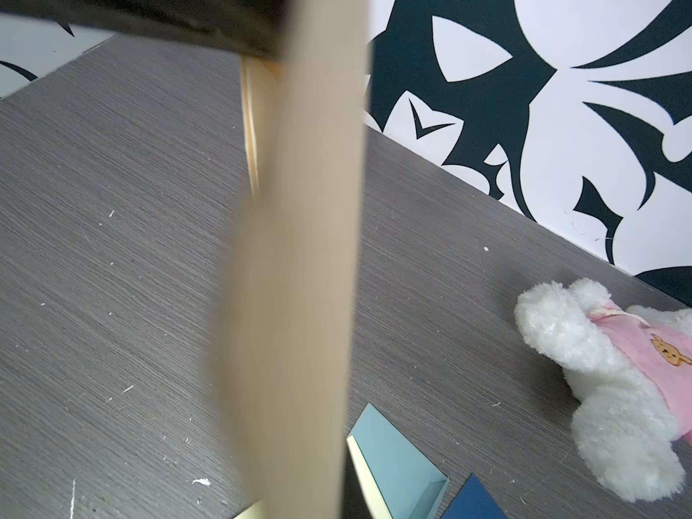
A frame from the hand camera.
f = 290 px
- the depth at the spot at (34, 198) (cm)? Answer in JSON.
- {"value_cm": 33.3}
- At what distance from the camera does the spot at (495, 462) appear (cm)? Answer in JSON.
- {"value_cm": 33.1}
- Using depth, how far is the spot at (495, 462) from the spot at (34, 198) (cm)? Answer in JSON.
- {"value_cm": 61.6}
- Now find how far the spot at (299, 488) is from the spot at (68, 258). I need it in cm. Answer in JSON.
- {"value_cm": 40.3}
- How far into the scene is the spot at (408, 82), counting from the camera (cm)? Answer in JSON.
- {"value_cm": 48.3}
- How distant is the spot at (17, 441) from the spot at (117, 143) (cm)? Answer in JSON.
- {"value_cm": 34.4}
